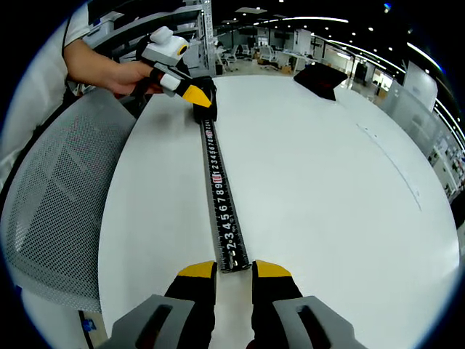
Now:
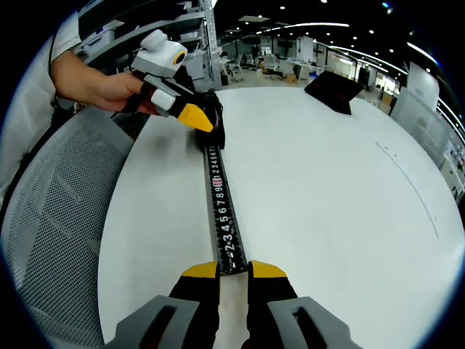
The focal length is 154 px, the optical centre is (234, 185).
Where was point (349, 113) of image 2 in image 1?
[333, 99]
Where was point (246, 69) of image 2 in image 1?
[241, 59]
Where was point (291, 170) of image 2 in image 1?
[273, 138]
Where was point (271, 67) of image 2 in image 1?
[266, 58]
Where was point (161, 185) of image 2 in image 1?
[163, 150]
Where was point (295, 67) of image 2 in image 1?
[291, 58]
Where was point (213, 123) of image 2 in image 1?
[210, 100]
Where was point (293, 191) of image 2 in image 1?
[273, 153]
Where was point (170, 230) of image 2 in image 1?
[171, 181]
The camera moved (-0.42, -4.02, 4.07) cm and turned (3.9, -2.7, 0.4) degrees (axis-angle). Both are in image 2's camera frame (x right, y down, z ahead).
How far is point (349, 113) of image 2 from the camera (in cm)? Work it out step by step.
In image 1: (333, 99)
Lens distortion: too large to triangulate
Depth by eye ≈ 33.4 cm
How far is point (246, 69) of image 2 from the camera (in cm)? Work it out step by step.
In image 1: (241, 59)
Lens distortion: too large to triangulate
Depth by eye ≈ 378.5 cm
